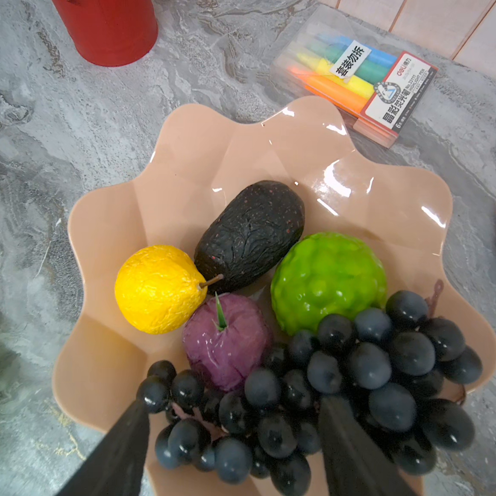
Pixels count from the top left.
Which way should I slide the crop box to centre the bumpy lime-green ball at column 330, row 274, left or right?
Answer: Right.
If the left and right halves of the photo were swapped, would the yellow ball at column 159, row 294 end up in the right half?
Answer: Yes.
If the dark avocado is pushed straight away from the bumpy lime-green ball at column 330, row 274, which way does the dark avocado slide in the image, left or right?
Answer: Left.
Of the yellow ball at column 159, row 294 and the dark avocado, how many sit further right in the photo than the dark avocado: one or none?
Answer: None.
